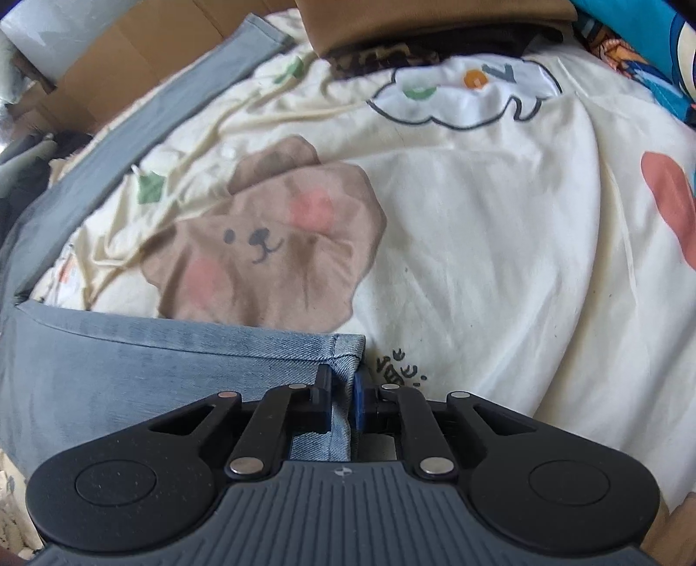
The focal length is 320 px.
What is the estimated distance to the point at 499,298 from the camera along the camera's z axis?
15.2 cm

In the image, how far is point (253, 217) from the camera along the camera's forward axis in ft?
0.721

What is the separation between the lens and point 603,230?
5.44 inches

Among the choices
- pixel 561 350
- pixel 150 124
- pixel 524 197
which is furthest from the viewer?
pixel 150 124

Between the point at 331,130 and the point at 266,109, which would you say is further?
the point at 266,109

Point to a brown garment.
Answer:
(435, 21)

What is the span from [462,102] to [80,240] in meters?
0.467

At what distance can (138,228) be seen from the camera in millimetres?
263

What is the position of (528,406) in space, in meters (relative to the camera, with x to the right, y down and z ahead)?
(0.088, 0.052, 0.128)

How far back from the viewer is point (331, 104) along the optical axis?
0.807 feet

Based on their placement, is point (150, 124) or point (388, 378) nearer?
point (388, 378)

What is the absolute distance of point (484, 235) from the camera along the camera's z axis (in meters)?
0.165

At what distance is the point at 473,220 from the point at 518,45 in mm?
203

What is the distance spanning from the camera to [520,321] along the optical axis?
143 mm

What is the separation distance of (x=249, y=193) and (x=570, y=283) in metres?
0.225

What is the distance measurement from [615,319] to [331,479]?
6.45 inches

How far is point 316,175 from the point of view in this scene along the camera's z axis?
0.683 feet

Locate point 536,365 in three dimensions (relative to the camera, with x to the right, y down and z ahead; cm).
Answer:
(9.2, 3.3, 13.2)
